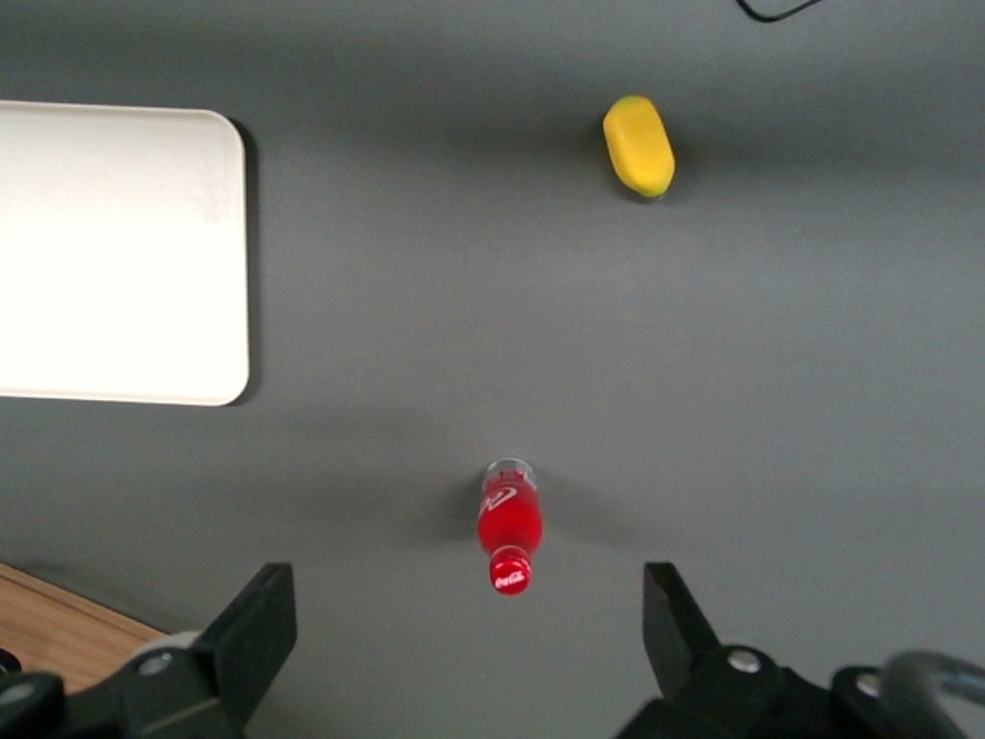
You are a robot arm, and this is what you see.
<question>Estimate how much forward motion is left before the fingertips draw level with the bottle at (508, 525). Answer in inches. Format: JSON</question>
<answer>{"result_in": 11.0}</answer>
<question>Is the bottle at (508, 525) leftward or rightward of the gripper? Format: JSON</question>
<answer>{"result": "right"}</answer>
